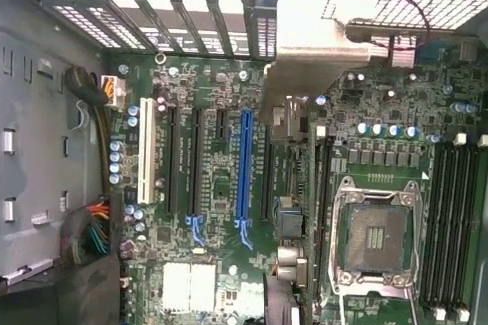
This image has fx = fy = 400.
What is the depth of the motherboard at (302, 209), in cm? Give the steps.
Actual span ≈ 30.2 cm
Edges: (125, 210), (479, 209)
Span in the image = sqrt((479 - 125)^2 + (210 - 209)^2) = 354 px
Distance = focal length * actual span / span in the image = 400 * 30.2 / 354 = 34.1 cm
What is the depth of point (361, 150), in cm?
33.1
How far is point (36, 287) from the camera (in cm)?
22.1
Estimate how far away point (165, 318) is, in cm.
34.8
